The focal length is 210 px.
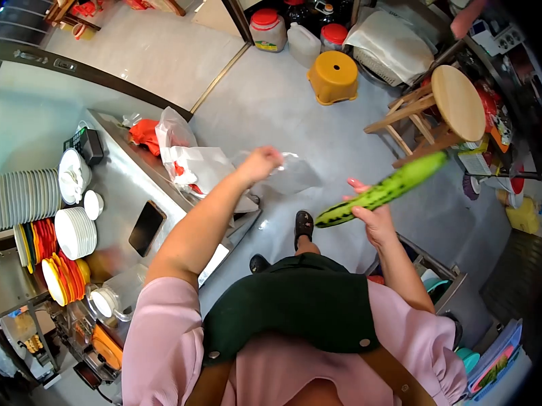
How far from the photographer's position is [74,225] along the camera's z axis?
1.476 feet

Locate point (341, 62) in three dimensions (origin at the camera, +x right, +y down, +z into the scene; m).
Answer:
(0.394, -0.744, 0.877)

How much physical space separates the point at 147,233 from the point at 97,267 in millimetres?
403

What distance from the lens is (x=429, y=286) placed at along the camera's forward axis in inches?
23.88

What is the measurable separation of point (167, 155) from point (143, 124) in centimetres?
21.6

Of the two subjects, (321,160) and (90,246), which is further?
(321,160)

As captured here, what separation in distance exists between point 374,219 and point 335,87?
95.3cm

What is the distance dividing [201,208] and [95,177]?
54.7 cm

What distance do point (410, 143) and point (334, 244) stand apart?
83.3 centimetres

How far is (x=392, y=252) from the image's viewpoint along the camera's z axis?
336 millimetres

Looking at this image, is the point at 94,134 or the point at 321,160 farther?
the point at 321,160

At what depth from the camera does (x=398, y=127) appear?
111.3 centimetres

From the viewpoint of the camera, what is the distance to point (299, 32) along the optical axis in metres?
0.838

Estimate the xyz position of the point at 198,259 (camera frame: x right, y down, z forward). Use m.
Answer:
(-0.117, 0.092, 0.314)

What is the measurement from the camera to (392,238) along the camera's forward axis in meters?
0.336

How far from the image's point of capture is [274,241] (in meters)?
1.293

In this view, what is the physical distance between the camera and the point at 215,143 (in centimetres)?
127.5

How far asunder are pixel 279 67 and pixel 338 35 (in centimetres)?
44.4

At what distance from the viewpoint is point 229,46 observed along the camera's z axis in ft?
3.729

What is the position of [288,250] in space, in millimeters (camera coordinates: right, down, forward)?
(109, 296, 1277)
